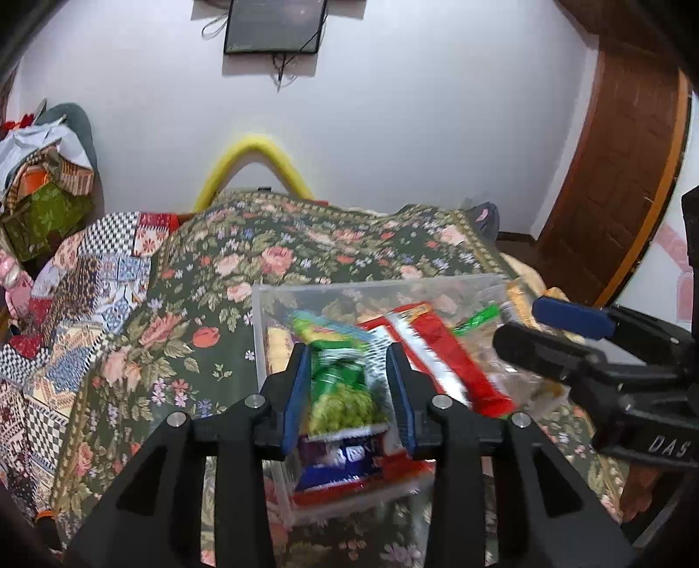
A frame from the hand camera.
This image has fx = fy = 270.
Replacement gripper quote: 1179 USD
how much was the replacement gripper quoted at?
The replacement gripper was quoted at 1179 USD.

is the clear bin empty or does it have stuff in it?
Has stuff in it

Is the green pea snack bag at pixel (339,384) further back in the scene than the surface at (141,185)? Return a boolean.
false

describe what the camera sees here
A black gripper reaches toward a clear bin of colorful packets sitting on a floral-covered bed, with a pale wall and a brown door behind.

